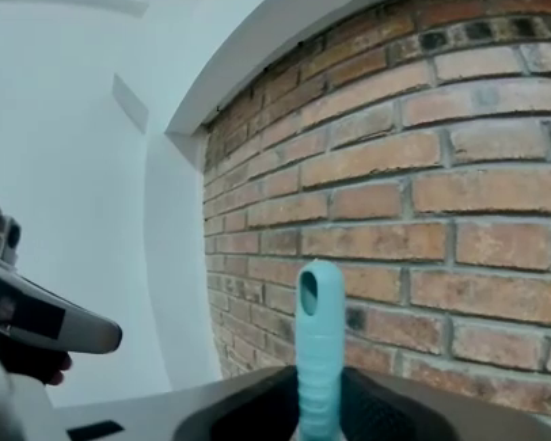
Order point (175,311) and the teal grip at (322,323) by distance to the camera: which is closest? teal grip at (322,323)
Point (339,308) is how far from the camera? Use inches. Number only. 3.4
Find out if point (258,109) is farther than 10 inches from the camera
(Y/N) Y
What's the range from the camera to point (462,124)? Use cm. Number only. 17.6
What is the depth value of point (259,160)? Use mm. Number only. 480
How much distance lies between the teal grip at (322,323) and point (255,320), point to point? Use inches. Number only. 16.8
